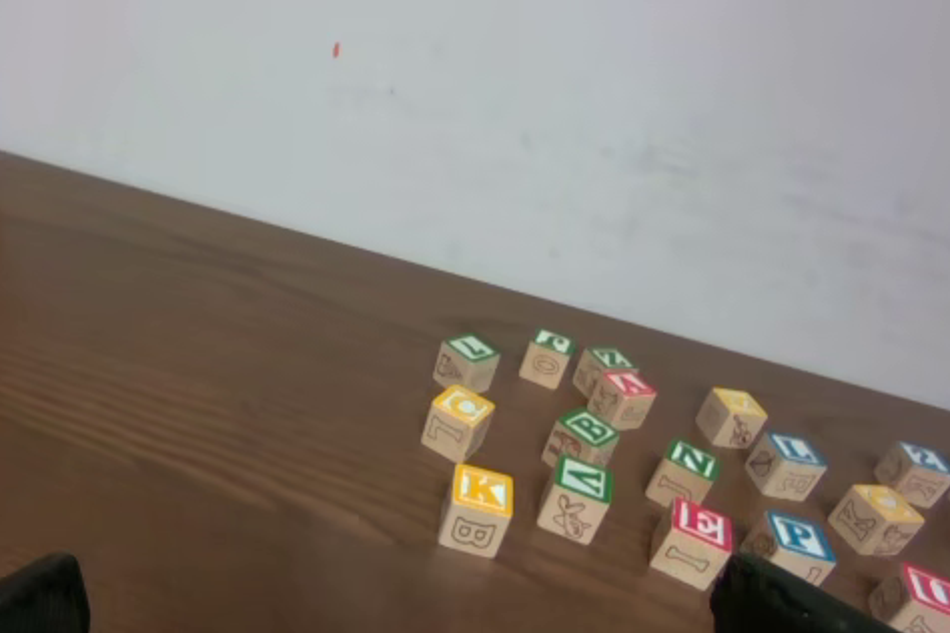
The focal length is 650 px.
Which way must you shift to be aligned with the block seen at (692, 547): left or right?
right
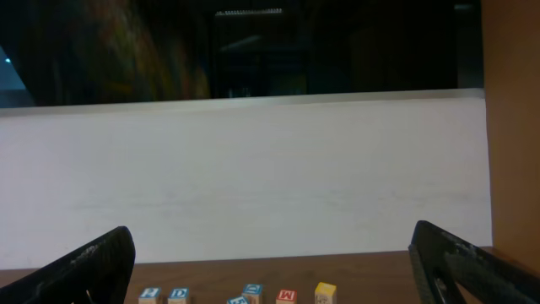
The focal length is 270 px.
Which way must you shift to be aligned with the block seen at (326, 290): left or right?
right
